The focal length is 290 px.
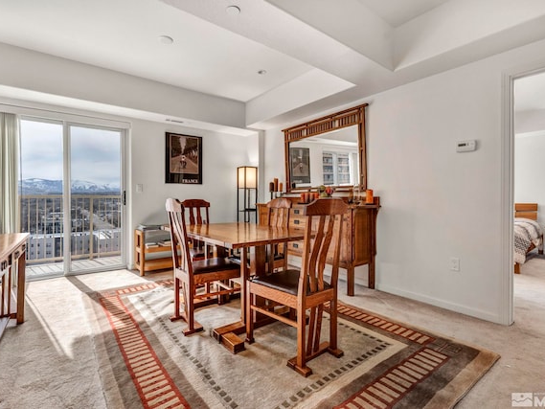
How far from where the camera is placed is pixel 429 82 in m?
2.82

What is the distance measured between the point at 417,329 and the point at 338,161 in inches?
82.3

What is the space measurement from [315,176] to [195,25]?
229 cm

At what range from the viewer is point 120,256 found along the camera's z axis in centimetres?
414

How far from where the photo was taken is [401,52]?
2.65 metres

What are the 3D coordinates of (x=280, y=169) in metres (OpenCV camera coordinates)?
(0.12, -0.57, 4.62)

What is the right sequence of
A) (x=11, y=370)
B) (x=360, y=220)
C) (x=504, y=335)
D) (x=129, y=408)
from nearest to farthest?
1. (x=129, y=408)
2. (x=11, y=370)
3. (x=504, y=335)
4. (x=360, y=220)

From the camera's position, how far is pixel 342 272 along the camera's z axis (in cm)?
370

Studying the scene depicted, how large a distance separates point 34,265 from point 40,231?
0.48m

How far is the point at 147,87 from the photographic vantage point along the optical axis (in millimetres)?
3671

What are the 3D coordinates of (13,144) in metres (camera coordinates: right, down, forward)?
(-3.01, -0.70, 3.26)

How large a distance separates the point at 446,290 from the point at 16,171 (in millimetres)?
4780

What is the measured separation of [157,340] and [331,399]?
1.23 metres

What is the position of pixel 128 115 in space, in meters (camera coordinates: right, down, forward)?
(-1.97, -1.22, 3.89)

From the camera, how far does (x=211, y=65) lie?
3287 millimetres

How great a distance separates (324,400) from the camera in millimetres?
1427

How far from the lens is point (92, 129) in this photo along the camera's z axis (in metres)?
3.87

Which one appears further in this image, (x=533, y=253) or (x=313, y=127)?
(x=533, y=253)

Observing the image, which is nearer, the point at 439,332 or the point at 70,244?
the point at 439,332

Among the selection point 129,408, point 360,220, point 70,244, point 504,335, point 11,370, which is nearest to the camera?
point 129,408

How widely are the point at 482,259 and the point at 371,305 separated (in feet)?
3.31

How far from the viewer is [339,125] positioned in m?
3.67

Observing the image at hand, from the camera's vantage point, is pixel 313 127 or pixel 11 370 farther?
pixel 313 127
